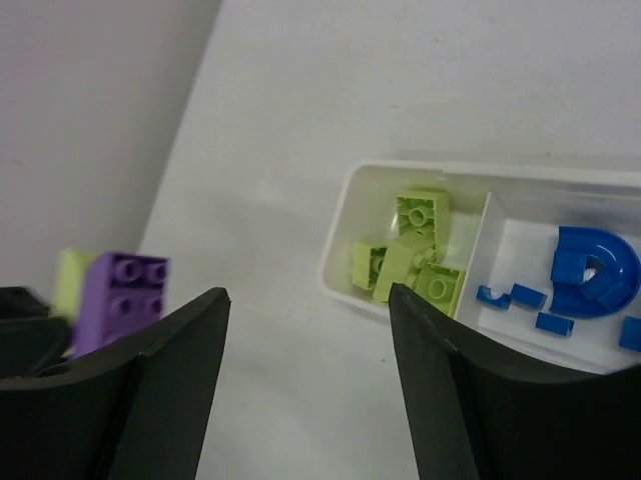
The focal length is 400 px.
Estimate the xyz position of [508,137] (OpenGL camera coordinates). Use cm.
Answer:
(13.0, 7.4, -27.6)

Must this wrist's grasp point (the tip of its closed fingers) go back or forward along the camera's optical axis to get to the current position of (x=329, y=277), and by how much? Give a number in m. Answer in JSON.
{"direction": "forward", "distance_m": 0.132}

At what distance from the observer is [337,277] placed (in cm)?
28.6

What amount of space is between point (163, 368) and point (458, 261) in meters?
0.228

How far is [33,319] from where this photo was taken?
174 millimetres

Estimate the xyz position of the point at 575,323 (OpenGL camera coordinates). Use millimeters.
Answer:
(143, -46, -221)

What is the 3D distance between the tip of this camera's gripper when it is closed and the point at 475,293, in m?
0.137

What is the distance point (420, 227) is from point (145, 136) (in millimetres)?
550

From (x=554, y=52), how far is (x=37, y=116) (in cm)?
62.8

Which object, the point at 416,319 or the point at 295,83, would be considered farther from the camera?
the point at 295,83

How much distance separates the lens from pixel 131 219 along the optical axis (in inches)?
26.34

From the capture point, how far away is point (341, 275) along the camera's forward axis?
0.945 feet

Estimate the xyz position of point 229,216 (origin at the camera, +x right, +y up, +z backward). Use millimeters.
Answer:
(-111, 32, -474)

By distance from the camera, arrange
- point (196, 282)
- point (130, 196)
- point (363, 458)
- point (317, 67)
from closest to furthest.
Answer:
point (363, 458)
point (317, 67)
point (196, 282)
point (130, 196)

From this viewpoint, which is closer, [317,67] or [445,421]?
[445,421]

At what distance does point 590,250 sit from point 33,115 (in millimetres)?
667

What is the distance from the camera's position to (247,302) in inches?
16.40

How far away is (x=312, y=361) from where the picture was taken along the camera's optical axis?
1.123ft

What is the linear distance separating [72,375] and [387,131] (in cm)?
32.0

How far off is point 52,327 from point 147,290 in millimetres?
43

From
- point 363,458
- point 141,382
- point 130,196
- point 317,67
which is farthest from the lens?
point 130,196

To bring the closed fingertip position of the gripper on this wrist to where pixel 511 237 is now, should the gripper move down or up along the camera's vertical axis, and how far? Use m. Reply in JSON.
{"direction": "up", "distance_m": 0.023}

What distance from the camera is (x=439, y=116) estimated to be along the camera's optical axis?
0.317 m

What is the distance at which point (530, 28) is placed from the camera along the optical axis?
28.4cm

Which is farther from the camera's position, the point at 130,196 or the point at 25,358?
the point at 130,196

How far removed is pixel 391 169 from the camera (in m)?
0.267

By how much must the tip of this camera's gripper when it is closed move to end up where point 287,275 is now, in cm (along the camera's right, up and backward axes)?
(-2.8, -1.3, -23.8)
